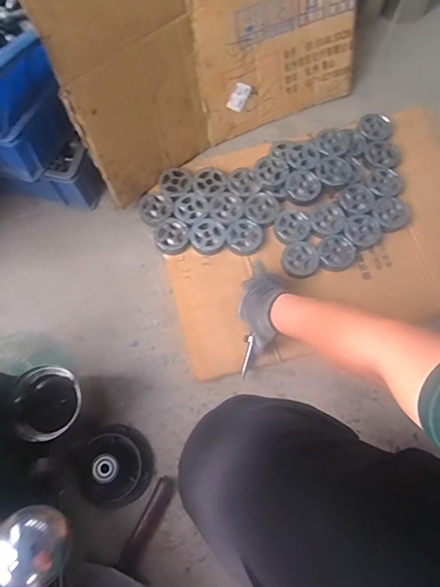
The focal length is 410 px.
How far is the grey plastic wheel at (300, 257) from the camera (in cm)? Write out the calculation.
Endpoints: (280, 260), (319, 260)
Physical span ≈ 8.5 cm
Span in pixels = 319 − 280 = 39 px
Depth = focal length × physical span / span in pixels = 410 × 8.5 / 39 = 89.4 cm
